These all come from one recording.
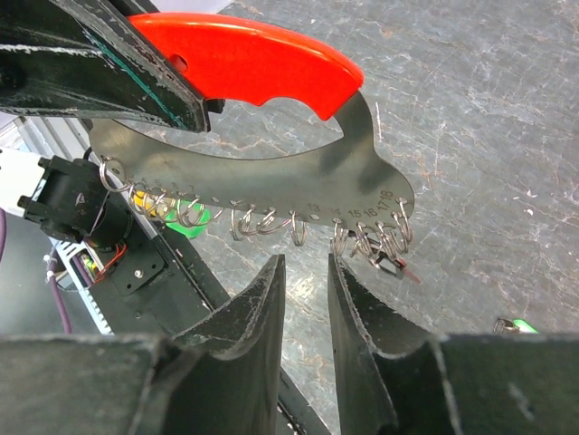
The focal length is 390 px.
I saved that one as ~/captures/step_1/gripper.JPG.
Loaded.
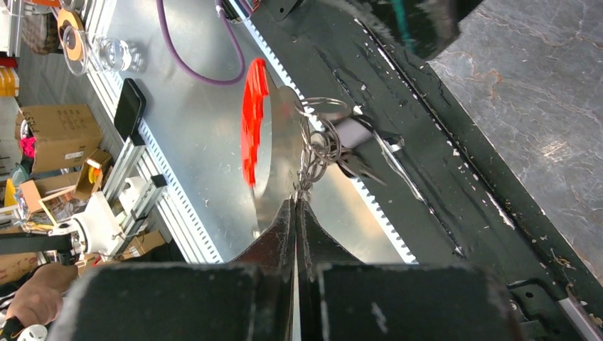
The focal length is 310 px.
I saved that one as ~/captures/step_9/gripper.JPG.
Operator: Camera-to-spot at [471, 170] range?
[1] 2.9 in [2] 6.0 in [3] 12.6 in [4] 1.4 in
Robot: 3
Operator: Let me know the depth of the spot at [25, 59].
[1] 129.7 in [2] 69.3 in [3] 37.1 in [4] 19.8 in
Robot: 1
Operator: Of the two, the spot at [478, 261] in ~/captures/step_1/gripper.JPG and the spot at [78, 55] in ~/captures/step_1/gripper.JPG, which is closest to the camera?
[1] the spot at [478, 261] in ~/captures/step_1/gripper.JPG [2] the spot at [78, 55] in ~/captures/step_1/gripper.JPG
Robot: 2
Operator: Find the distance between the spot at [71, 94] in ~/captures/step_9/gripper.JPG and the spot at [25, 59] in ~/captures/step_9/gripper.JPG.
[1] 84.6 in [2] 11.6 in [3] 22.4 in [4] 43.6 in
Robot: 4
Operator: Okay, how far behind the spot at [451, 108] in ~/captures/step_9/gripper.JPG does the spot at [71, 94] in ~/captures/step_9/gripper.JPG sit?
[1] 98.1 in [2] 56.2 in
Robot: 1
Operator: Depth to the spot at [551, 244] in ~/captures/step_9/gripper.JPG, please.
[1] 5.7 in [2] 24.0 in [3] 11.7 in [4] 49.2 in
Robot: 3
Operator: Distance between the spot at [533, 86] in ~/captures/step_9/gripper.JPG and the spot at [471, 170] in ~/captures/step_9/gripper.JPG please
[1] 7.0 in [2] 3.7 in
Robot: 2
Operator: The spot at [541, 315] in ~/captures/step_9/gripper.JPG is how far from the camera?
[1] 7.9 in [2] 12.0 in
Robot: 2
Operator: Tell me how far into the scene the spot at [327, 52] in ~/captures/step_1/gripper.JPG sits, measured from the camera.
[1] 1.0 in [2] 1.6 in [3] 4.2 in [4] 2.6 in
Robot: 3
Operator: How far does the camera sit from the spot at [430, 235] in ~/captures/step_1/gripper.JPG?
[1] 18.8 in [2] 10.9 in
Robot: 1
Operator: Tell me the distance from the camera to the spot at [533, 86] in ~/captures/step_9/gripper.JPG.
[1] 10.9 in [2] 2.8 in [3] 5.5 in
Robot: 1
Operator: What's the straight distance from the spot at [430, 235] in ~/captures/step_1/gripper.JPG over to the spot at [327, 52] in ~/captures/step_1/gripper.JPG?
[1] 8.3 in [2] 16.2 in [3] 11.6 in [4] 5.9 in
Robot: 2
